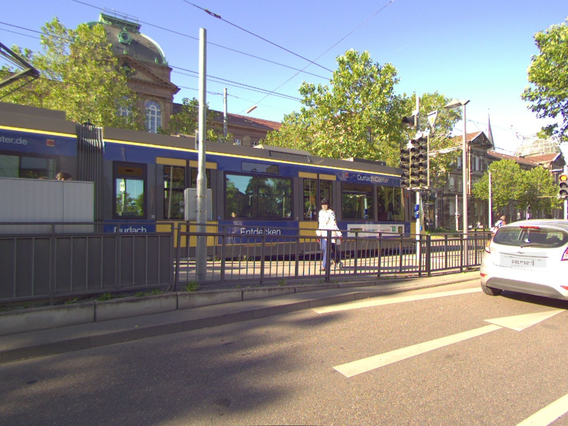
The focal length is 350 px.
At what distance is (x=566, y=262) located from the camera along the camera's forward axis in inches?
209

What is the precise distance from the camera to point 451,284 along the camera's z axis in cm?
733

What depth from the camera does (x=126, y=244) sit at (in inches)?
183

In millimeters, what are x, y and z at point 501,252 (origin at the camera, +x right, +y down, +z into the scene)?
(3659, 647, 5831)

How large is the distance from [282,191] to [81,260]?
666 cm

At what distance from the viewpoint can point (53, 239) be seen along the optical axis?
4.19m

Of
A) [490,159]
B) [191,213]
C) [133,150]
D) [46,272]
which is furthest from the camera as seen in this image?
[490,159]

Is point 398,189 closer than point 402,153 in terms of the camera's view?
No

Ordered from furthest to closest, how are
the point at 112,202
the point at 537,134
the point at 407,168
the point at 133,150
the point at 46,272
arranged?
the point at 537,134
the point at 407,168
the point at 112,202
the point at 133,150
the point at 46,272

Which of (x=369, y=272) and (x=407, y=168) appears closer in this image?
(x=369, y=272)

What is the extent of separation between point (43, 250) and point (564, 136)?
74.5 ft

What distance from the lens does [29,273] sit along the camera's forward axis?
13.2ft

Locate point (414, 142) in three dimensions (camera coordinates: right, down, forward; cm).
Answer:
(446, -230, 1189)

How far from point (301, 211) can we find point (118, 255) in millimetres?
6764

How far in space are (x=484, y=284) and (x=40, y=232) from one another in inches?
279

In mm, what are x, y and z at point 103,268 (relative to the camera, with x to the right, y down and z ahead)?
(-2281, 675, 4460)

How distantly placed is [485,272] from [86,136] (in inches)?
333

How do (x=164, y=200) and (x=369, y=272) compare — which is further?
(x=164, y=200)

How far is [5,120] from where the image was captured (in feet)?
22.9

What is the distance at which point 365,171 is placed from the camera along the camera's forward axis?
12466 mm

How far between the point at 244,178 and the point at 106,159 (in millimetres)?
5127

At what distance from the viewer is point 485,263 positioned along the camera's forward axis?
6.20 metres

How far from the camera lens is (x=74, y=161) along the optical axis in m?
7.53
